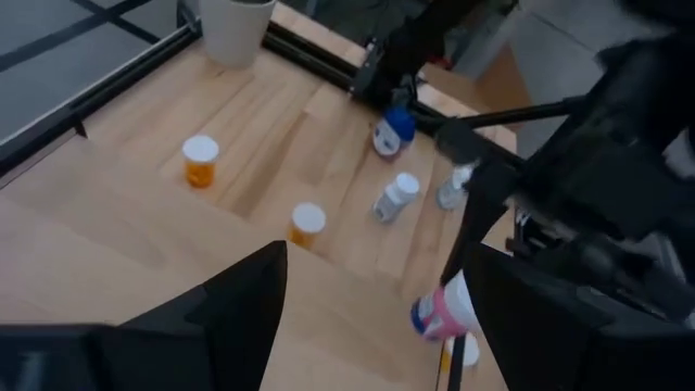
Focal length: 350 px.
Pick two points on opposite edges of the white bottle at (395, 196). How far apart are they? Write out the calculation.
True span ≈ 9.2 cm
Edge pixels: (376, 216), (415, 178)
Span in the image = √((415 - 376)² + (216 - 178)²) = 54 px
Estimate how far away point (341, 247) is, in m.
0.539
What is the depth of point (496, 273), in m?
0.088
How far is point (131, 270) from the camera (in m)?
0.282
